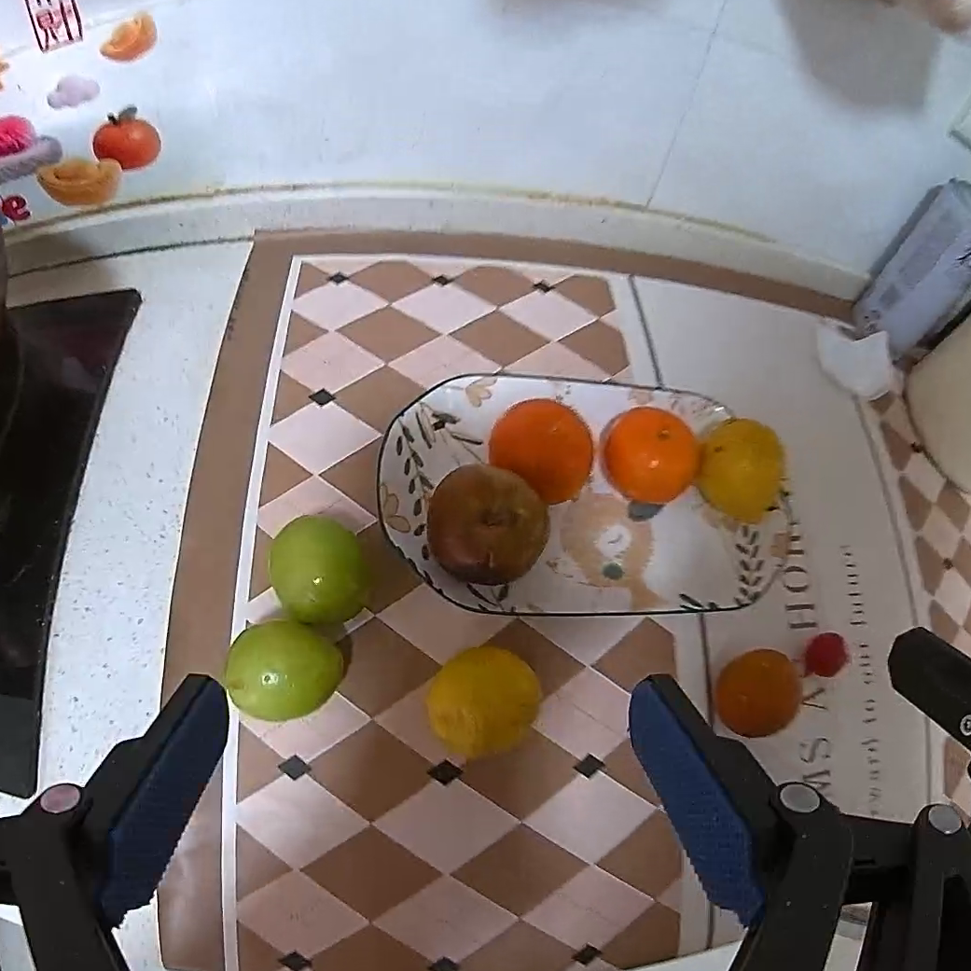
**Question:** To push the yellow fruit at [742, 466] aside, should the gripper travel along the left or right part of the frame?
1: left
2: right
**Answer:** 2

**Question:** If you walked around to the far side and faced the camera, would the yellow fruit at [742, 466] be on your left or right relative to the brown fruit at [488, 524]?
1: left
2: right
**Answer:** 1

